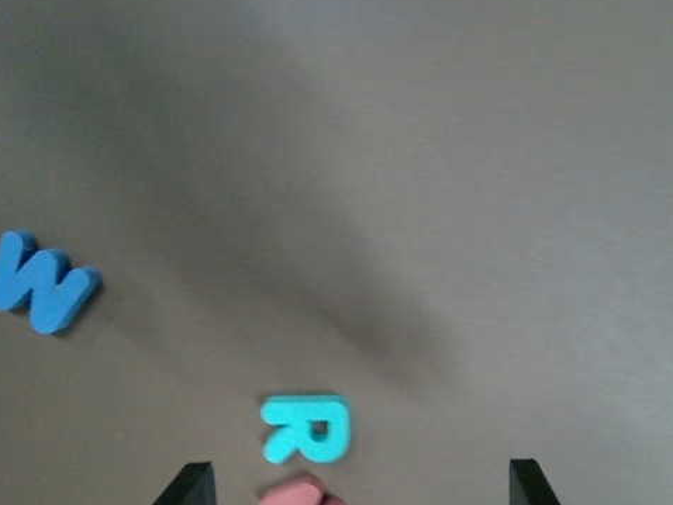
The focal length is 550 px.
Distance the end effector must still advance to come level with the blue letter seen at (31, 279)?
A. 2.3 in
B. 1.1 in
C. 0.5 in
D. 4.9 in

A

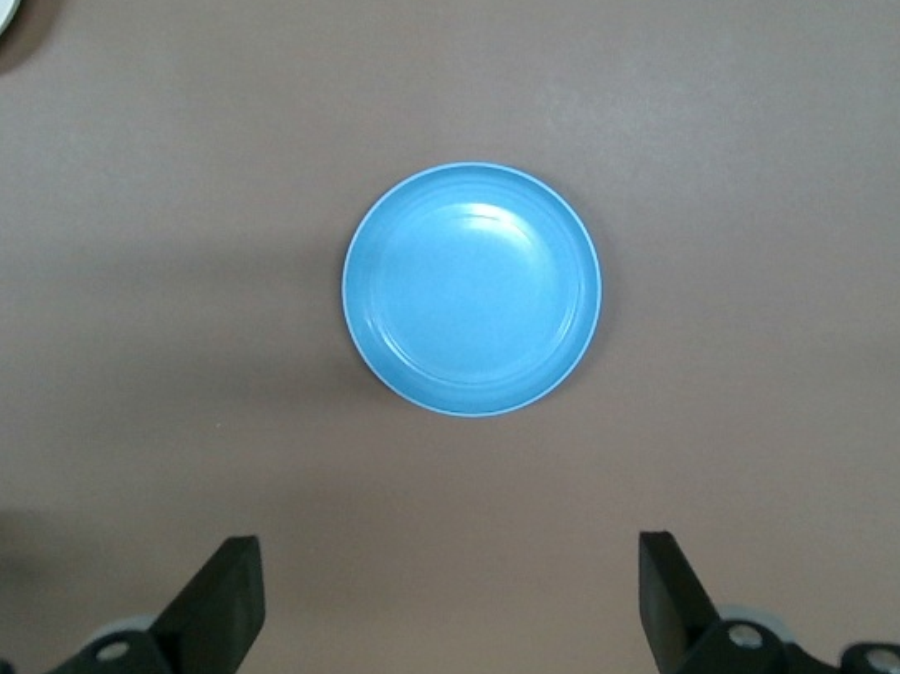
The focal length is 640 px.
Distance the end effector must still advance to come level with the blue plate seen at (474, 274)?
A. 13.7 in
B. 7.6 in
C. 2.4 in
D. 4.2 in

A

